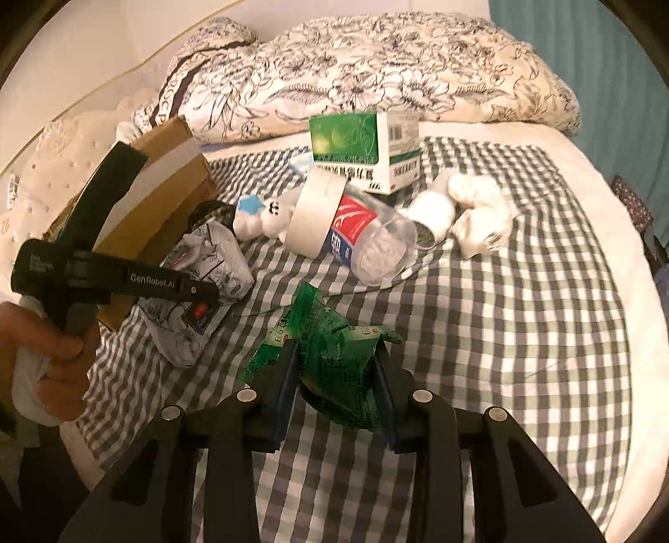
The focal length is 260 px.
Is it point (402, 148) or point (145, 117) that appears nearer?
point (402, 148)

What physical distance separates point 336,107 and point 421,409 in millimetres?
499

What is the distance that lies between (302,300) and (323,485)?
0.118 metres

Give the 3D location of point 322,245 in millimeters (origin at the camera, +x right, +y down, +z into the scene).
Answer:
(-9, -29, 210)

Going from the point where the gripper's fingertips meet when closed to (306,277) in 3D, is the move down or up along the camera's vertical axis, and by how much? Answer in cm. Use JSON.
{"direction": "up", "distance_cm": 4.0}

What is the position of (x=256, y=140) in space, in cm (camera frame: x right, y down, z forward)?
(-17.9, -32.3, 51.5)

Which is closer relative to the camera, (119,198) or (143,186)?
(119,198)

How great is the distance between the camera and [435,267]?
0.205 m

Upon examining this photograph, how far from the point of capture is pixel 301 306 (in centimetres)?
12.9

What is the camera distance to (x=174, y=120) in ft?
0.841

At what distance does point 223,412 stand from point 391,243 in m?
0.161

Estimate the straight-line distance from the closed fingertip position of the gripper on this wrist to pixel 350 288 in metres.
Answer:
0.086

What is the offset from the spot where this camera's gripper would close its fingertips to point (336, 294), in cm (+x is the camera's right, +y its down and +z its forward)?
(0.1, -2.6, 7.9)

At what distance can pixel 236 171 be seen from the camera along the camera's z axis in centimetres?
41.6

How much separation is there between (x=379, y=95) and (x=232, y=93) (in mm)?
318

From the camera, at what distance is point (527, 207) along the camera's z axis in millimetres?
204

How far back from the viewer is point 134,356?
0.215 metres

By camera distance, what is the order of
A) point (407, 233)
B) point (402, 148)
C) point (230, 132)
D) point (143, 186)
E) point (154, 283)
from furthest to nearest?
point (230, 132)
point (143, 186)
point (402, 148)
point (407, 233)
point (154, 283)

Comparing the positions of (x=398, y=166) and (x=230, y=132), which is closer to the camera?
(x=398, y=166)

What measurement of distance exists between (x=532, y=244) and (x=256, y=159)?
0.458m

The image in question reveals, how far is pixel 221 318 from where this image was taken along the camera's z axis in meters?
0.220

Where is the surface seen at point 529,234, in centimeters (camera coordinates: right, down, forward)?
(19.0, -4.4, 19.5)

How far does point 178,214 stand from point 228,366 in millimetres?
237

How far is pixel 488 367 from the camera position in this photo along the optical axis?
15.0cm

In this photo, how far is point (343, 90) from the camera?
0.389 metres

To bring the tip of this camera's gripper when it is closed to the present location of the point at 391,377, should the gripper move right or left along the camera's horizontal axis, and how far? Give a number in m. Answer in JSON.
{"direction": "right", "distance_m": 0.019}

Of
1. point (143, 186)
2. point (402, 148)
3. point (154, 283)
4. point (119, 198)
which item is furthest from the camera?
point (143, 186)
